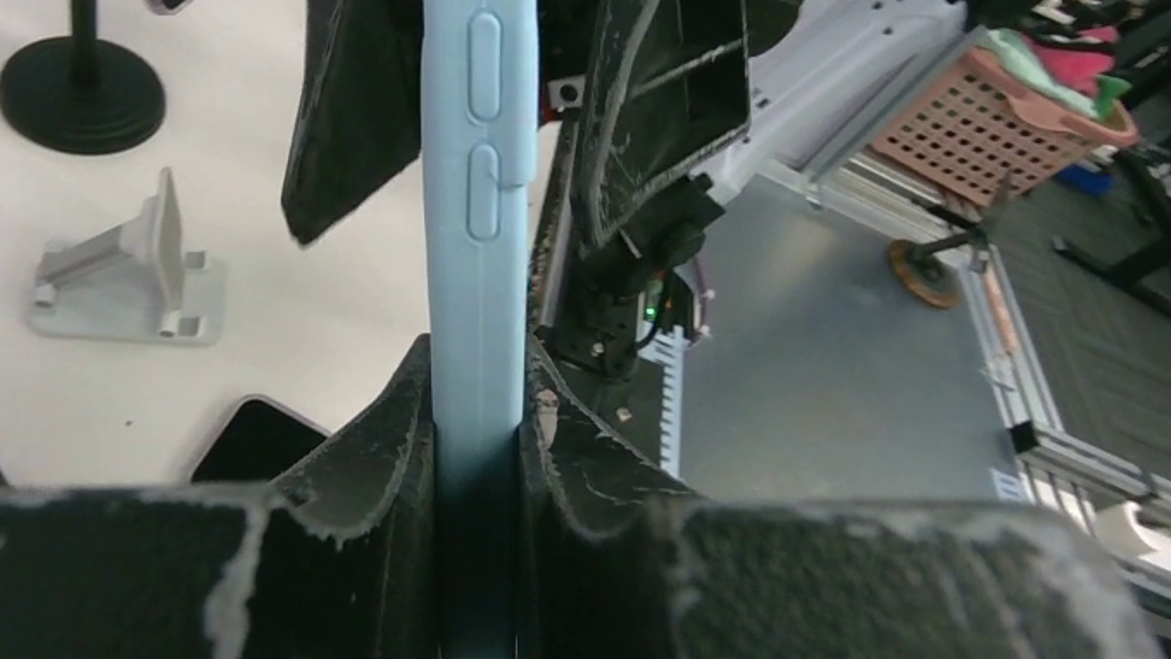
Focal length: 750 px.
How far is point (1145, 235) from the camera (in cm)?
325.2
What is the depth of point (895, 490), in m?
0.631
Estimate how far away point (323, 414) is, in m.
0.480
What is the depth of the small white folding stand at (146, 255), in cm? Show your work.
True span ~ 9.8 cm
Edge pixels: (47, 249), (209, 259)
Span in the image = sqrt((209 - 47)**2 + (259 - 249)**2) = 162 px
Depth = focal length * true span / span in the image = 750 * 9.8 / 162 = 45.4 cm
